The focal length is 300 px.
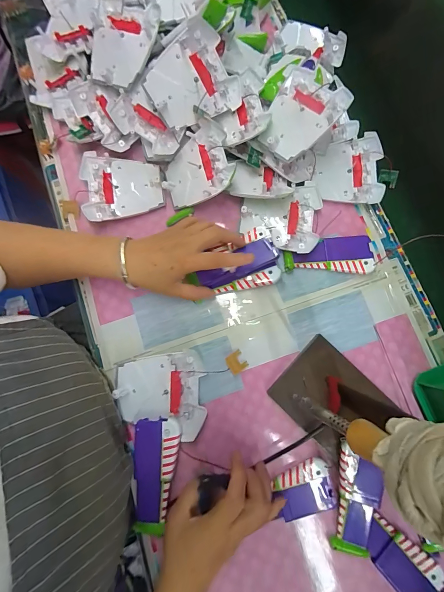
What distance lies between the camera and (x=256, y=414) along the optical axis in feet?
1.254

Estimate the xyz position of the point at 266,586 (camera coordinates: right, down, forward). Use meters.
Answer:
(0.053, 0.317, 0.352)

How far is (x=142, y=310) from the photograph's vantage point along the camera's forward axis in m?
0.410

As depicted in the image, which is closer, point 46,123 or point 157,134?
point 157,134

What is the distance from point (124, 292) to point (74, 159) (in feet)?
0.718

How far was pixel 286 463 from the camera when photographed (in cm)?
37.6

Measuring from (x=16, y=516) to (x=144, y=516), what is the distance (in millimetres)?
182

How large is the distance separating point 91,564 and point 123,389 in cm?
16.1

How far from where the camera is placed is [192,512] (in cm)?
32.1

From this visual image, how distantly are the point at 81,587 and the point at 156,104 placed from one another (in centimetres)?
47.2

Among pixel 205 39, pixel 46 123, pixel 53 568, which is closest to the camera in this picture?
pixel 53 568

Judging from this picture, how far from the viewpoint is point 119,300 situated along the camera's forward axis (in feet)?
1.355

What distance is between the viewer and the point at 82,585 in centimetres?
24.1

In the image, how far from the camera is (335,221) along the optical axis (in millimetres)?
402

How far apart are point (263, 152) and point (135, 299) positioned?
0.867 ft

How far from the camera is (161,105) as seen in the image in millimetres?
367

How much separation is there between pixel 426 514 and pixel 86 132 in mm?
520

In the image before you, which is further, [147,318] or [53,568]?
[147,318]

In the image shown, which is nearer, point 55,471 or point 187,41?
point 55,471

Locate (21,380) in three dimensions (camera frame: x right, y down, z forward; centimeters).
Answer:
(-15.6, 6.4, 25.2)

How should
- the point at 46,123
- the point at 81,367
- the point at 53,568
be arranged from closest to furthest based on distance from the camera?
the point at 53,568
the point at 81,367
the point at 46,123

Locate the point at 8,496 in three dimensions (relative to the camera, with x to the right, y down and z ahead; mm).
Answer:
(-141, 132, 221)

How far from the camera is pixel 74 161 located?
0.443 meters
